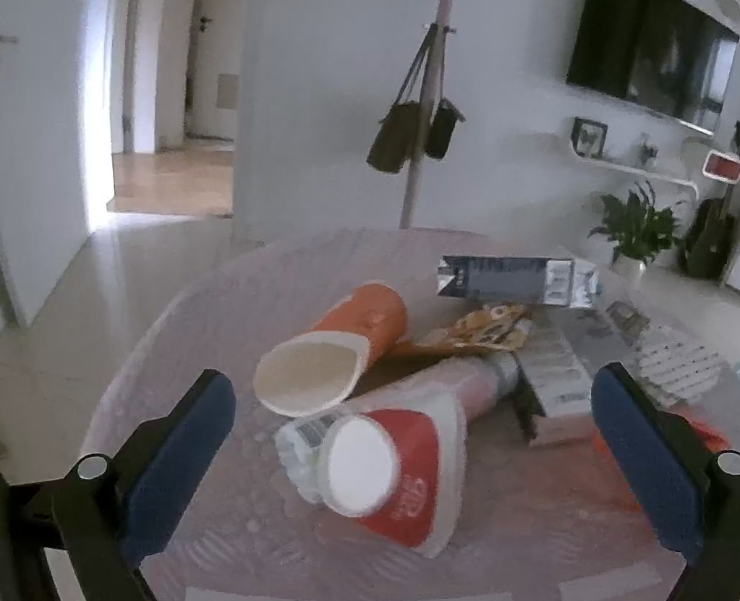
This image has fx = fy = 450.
Question: what depth is point (281, 124) at
(Unit: meters) Tell me briefly.
Answer: Somewhere near 1.64 meters.

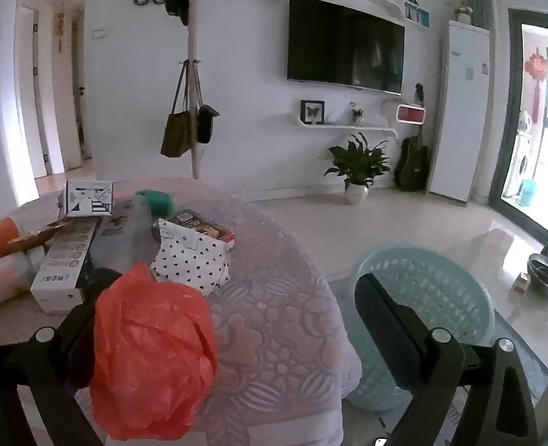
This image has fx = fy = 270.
Question: what depth is point (375, 94) at
(Unit: meters) Tell me briefly.
Answer: Somewhere near 1.93 meters.

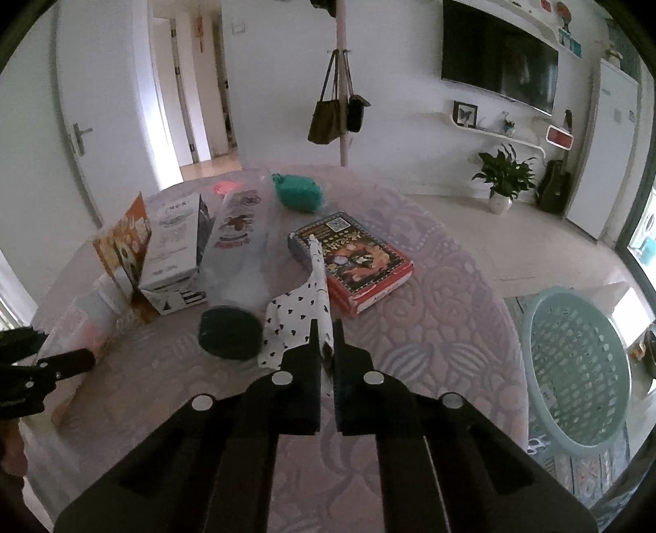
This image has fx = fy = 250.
Question: what depth is point (206, 341) at
(Unit: meters) Tell me briefly.
Answer: Somewhere near 0.13 meters.

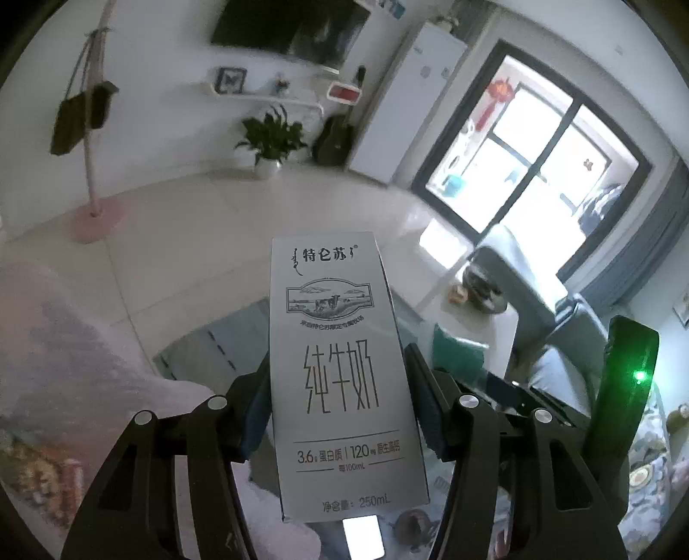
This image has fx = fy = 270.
Question: what depth is point (533, 284) at
(Unit: meters) Tell me briefly.
Answer: Somewhere near 1.35 meters.

